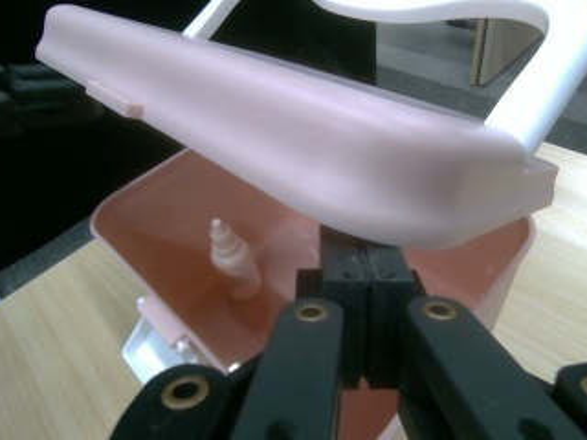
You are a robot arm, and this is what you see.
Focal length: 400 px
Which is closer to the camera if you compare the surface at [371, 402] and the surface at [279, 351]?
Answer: surface at [279, 351]
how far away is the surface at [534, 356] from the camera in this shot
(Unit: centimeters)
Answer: 26.4
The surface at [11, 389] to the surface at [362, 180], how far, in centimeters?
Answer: 36.8
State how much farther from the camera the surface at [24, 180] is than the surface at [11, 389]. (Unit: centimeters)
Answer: 26.9
